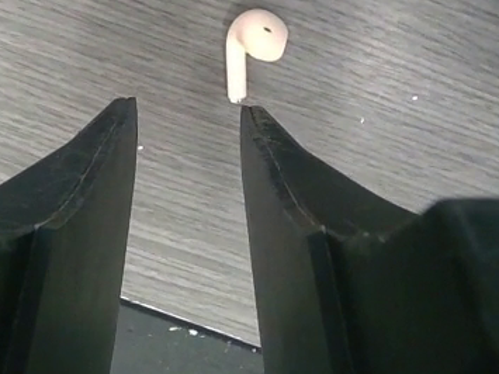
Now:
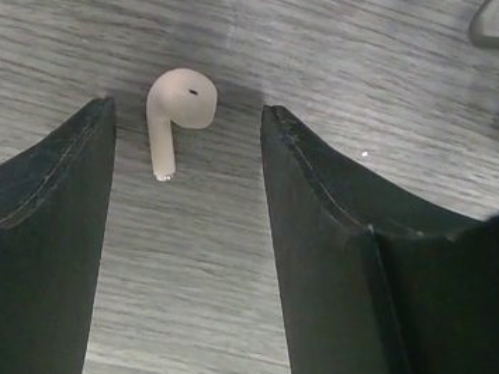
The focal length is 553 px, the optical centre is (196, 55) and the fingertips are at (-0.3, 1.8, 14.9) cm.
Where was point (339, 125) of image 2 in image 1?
[393, 70]
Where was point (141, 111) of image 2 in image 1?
[222, 43]
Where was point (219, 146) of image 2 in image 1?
[286, 79]
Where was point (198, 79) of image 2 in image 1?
[273, 19]
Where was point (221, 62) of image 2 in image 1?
[294, 6]
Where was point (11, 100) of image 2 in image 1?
[114, 25]
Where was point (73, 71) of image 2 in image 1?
[167, 4]
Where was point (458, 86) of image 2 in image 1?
out of view
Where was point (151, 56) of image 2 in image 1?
out of view
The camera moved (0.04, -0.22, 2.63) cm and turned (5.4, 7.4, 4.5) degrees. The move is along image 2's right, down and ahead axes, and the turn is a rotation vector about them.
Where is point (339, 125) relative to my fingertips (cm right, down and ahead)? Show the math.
Match in image 1: (393, 70)
Lens distortion: small
Without the rotation = (393, 70) rotated by (-5.4, -7.4, -4.5) degrees = (319, 109)
Parallax in x = 319 - 339 = -20 px
Pixels from centre = 319 - 196 = 123 px
Depth = (focal length × move right - pixels from centre × move ahead) / parallax = (553 × 0.04 - 123 × 2.63) / (-20) = (22.12 - 323.49) / (-20) = -301.37 / (-20) = 15.1 cm
Right of the camera = (x - centre x) × depth / focal length = (339 - 196) × 15.1 / 553 = 3.9 cm
Down from the camera = (y - centre y) × depth / focal length = (125 - 55) × 15.1 / 553 = 1.9 cm
From the fingertips = (right, down, depth) - fingertips = (3.9, 1.9, 15.1) - (-0.3, 1.8, 14.9) = (4.2, 0.1, 0.2) cm
Between the fingers? maybe
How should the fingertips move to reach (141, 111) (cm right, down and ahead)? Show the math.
Match in image 1: (222, 43)
Lens distortion: small
Without the rotation = (222, 43) rotated by (-5.4, -7.4, -4.5) degrees = (151, 96)
Parallax in y = 96 - 111 = -15 px
Pixels from centre = 96 - 55 = 41 px
Depth = (focal length × move down - pixels from centre × move ahead) / parallax = (553 × (-0.22) - 41 × 2.63) / (-15) = (-121.66 - 107.83) / (-15) = -229.49 / (-15) = 15.3 cm
Right of the camera = (x - centre x) × depth / focal length = (141 - 196) × 15.3 / 553 = -1.5 cm
Down from the camera = (y - centre y) × depth / focal length = (111 - 55) × 15.3 / 553 = 1.5 cm
From the fingertips = (right, down, depth) - fingertips = (-1.5, 1.5, 15.3) - (-0.3, 1.8, 14.9) = (-1.2, -0.3, 0.4) cm
Between the fingers? yes
